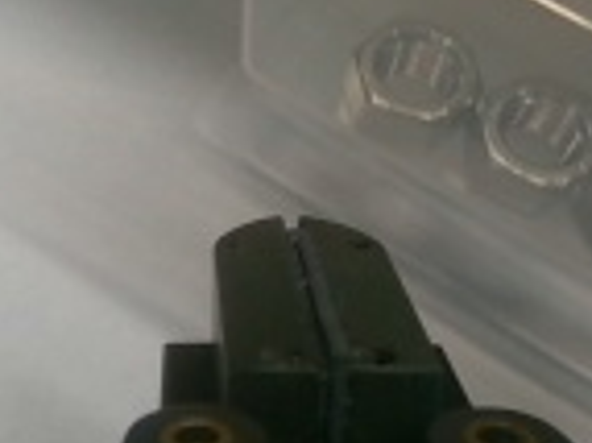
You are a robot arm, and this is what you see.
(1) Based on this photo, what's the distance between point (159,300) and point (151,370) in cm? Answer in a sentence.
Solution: Point (151,370) lies at a distance from point (159,300) of about 1.4 cm.
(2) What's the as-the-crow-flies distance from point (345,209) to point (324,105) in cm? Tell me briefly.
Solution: The distance separating point (345,209) and point (324,105) is roughly 2.6 cm.
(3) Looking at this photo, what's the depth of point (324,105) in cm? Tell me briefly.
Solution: In camera coordinates, point (324,105) has a depth of 19.8 cm.
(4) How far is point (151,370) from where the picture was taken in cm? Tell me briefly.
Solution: The camera depth at point (151,370) is 16.8 cm.
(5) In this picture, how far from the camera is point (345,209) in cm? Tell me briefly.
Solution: From the lens, point (345,209) is about 18.7 cm away.
